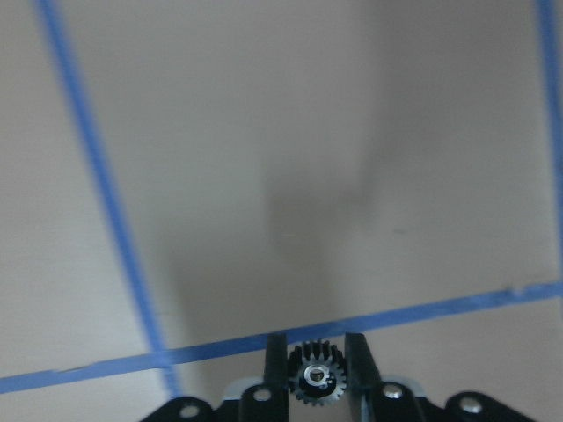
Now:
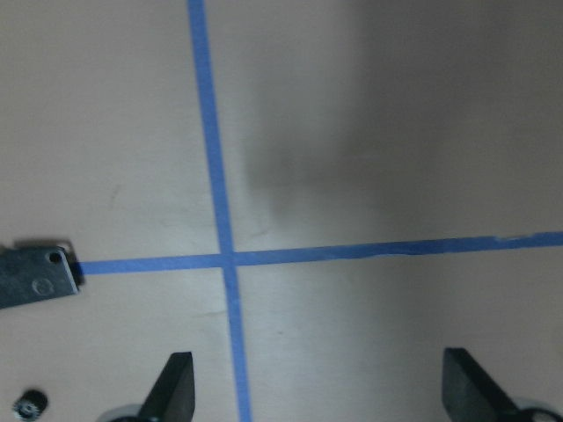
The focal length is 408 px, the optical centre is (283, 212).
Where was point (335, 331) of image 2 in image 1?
out of view
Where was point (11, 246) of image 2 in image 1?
out of view
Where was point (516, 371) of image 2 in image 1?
out of view
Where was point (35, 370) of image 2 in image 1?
out of view
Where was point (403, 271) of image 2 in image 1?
out of view
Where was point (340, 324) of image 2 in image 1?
out of view
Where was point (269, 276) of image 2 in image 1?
out of view
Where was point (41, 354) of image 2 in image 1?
out of view
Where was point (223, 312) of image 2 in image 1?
out of view
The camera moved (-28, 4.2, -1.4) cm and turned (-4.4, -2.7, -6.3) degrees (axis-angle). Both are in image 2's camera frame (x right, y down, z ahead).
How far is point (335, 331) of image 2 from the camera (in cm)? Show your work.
Match in image 1: out of view, so can't triangulate
Estimated depth ≈ 29.0 cm
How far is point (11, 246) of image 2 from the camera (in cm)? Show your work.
Match in image 1: out of view, so can't triangulate
Estimated depth ≈ 28.4 cm
